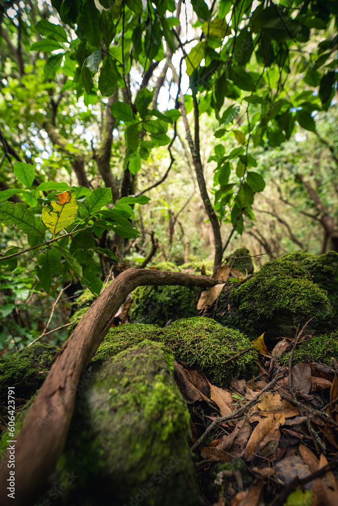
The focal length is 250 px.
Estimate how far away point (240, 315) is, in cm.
69.3
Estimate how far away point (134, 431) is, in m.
0.31
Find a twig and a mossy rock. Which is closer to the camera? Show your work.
Twig: pixel (234, 414), depth: about 42.3 cm
Mossy rock: pixel (191, 345), depth: about 56.4 cm
Depths: 42.3 < 56.4
Answer: twig
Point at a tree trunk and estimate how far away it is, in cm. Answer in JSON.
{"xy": [201, 181], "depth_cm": 88.0}
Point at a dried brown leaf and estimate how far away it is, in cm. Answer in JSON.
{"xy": [262, 432], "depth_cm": 39.8}
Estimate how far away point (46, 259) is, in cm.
51.0
